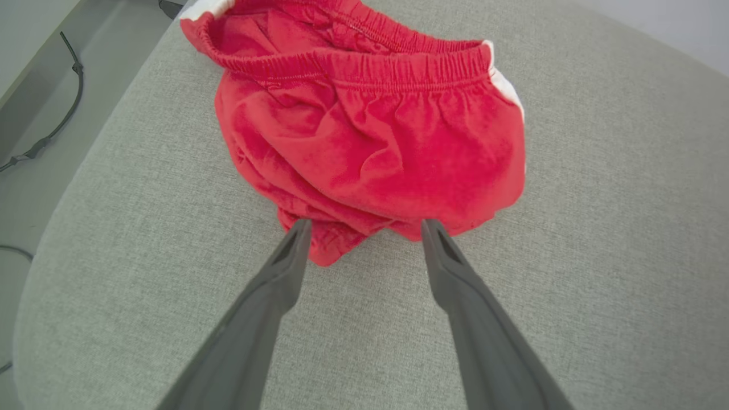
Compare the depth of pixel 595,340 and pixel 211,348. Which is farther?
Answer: pixel 595,340
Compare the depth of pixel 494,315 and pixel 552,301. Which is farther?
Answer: pixel 552,301
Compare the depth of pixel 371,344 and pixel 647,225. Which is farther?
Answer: pixel 647,225
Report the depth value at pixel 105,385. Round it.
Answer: 0.14 m
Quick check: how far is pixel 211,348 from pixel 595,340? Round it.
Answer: 0.21 m
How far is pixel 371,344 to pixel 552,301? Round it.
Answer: 0.11 m
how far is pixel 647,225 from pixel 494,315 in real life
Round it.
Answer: 0.21 m
